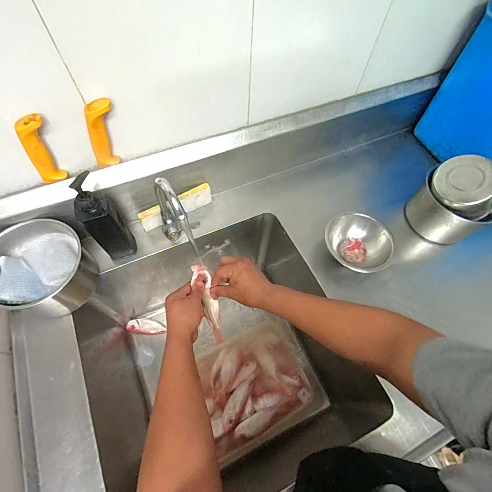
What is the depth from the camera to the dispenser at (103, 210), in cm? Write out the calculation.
Edges: (73, 180), (133, 255)
True size parallel to the image plane: about 19.2 cm
Size in the image = sqrt((133 - 73)^2 + (255 - 180)^2) = 96 px
Focal length: about 280 px
Depth = focal length * true size / size in the image = 280 * 19.2 / 96 = 56.0 cm
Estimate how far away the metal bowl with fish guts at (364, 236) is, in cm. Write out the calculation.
Edges: (325, 242), (393, 243)
True size parallel to the image plane: about 16.0 cm
Size in the image = sqrt((393 - 325)^2 + (243 - 242)^2) = 68 px
Depth = focal length * true size / size in the image = 280 * 16.0 / 68 = 65.9 cm
